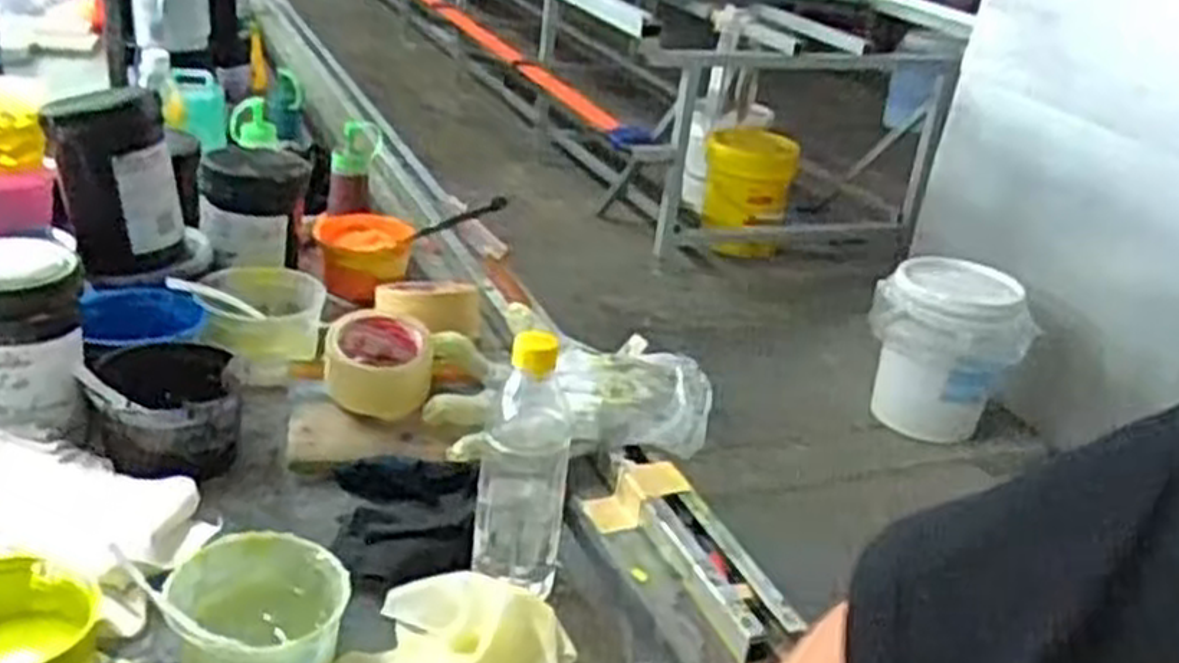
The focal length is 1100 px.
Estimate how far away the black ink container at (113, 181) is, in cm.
116.0
